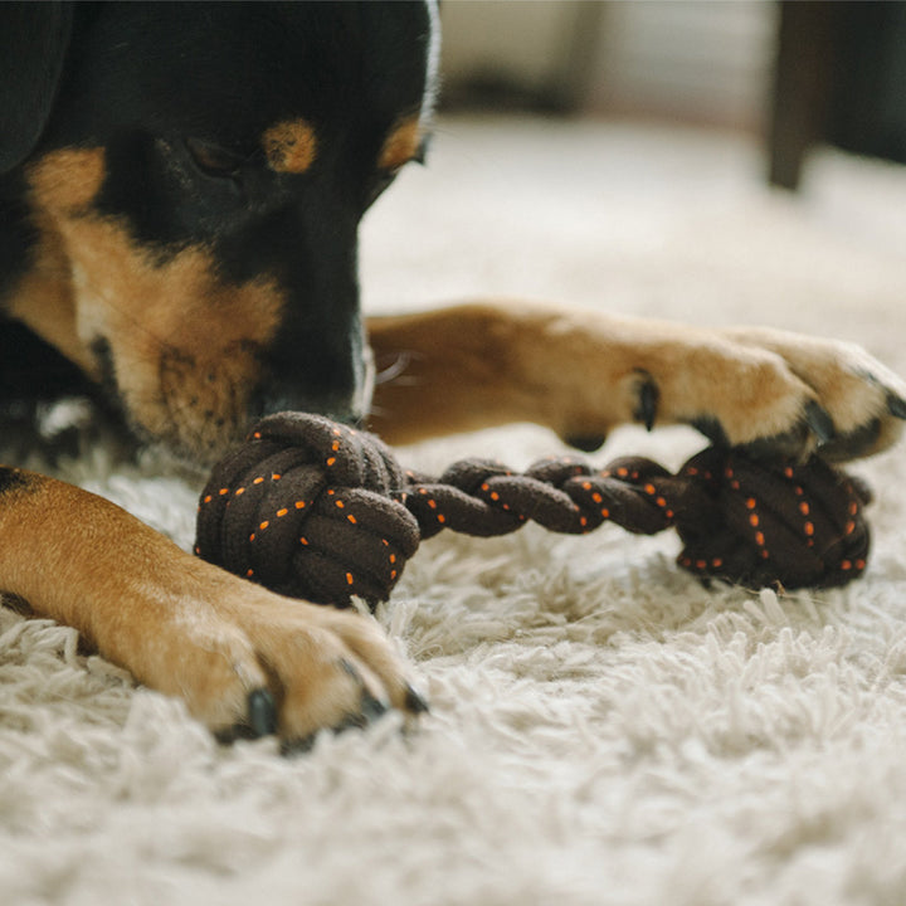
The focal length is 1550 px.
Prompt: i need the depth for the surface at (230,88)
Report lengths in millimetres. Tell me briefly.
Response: Around 559 mm.

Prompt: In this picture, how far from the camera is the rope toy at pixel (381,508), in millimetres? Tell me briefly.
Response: About 477 mm.

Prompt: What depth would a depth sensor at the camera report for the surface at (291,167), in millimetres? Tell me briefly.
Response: Approximately 577 mm.

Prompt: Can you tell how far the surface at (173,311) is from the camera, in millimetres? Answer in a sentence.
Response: I'd say 582 mm.

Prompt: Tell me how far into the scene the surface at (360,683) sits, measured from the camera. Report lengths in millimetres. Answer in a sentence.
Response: It's 430 mm away.

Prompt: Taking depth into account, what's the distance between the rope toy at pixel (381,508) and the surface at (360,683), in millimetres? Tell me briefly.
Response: Roughly 67 mm.

